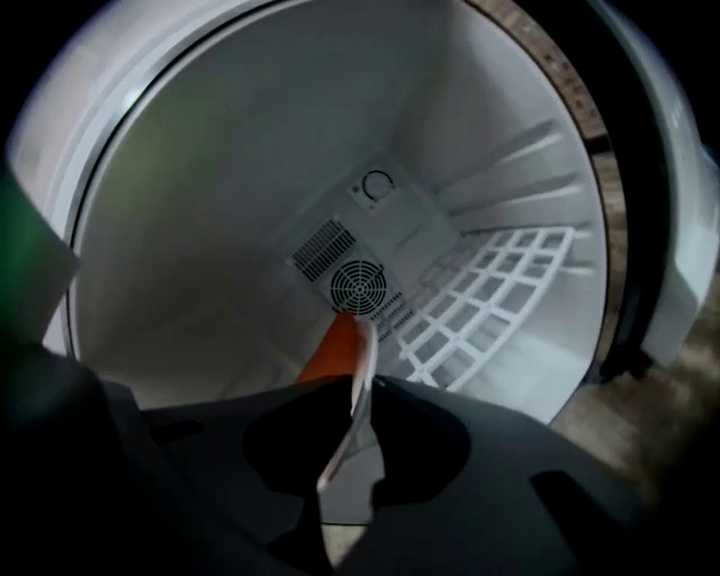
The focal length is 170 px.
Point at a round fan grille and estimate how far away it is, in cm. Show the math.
Location: (359, 287)
Endpoints: (330, 287), (386, 287)
Size in pixels = 386 - 330 = 56 px
Actual size ≈ 8.0 cm
Depth = focal length * actual size / size in pixels = 170 * 8.0 / 56 = 24.3 cm
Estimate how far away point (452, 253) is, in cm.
22.7
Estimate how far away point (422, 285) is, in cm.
23.4
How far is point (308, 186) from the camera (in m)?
0.195
